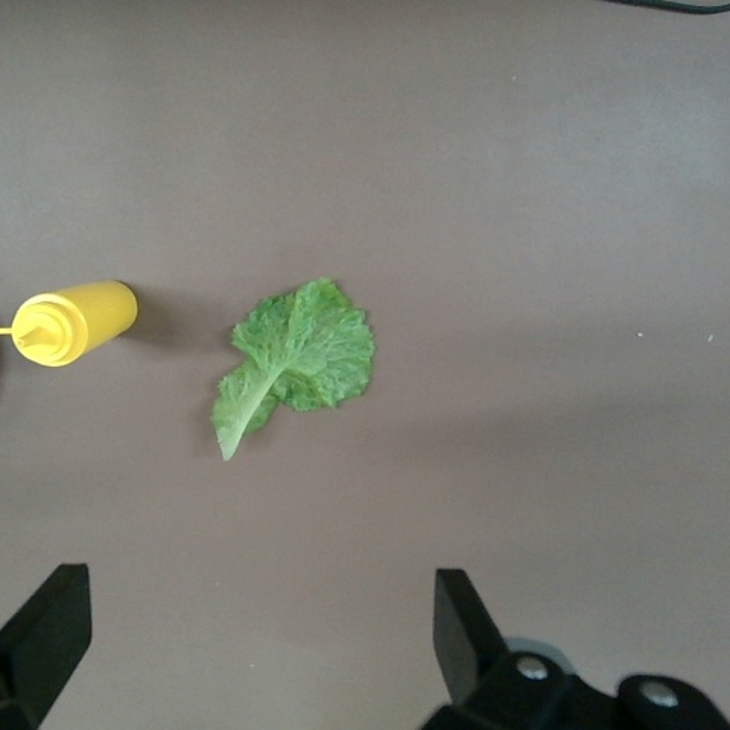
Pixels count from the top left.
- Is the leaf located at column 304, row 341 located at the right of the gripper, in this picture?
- Yes
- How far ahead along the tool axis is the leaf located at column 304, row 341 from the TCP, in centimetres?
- 34.9 cm
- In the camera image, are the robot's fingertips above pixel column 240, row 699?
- Yes
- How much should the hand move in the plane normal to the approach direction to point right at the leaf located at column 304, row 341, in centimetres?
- Right 1.3 cm and up 4.2 cm
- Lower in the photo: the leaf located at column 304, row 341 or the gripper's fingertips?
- The gripper's fingertips
